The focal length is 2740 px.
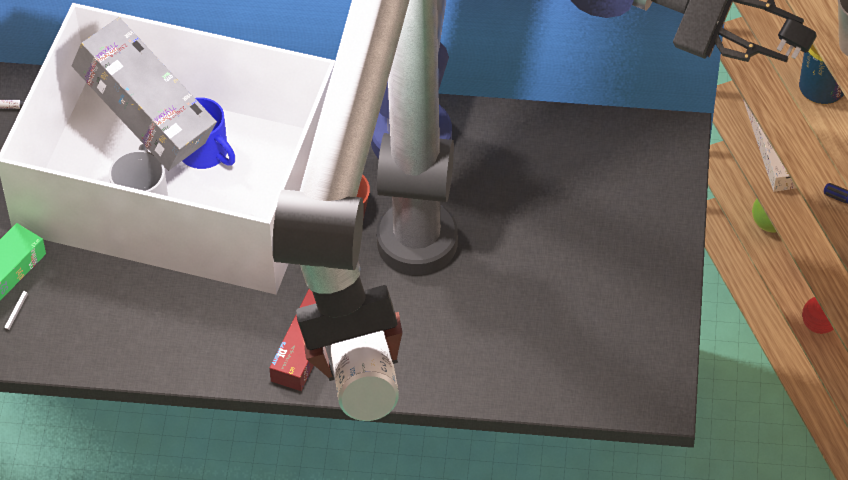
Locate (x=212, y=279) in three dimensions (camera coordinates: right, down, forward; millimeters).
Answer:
(-301, 56, 3903)

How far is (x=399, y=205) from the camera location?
3.82 meters

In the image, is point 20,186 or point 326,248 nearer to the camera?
point 326,248

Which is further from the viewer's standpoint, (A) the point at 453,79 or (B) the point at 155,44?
(A) the point at 453,79

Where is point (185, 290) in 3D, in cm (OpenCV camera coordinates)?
(-33.8, 7.2, 389.3)

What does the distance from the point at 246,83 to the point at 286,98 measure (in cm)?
6.2

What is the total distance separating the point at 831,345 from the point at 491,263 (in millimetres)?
938

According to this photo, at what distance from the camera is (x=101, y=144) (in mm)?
4045

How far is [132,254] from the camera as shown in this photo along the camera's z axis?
3.91 metres

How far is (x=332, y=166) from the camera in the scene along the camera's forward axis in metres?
3.24

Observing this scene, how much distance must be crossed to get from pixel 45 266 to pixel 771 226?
55.09 inches

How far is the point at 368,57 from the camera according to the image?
3265 millimetres

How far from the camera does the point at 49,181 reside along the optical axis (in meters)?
3.82

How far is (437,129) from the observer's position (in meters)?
3.70

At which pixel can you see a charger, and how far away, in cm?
[796,37], 364.6 cm

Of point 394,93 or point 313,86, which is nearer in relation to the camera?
point 394,93

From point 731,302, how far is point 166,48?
1.34 meters

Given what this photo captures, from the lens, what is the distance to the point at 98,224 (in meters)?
3.87
